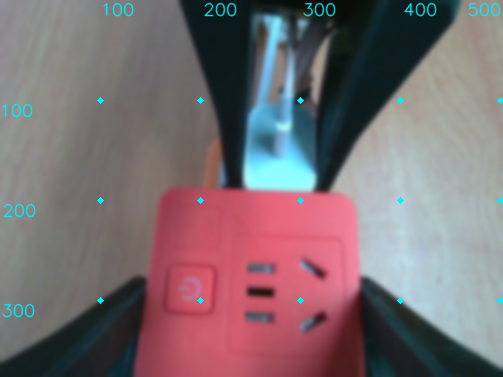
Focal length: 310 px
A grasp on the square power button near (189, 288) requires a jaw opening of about 1.2 cm.
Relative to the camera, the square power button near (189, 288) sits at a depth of 8.0 cm.
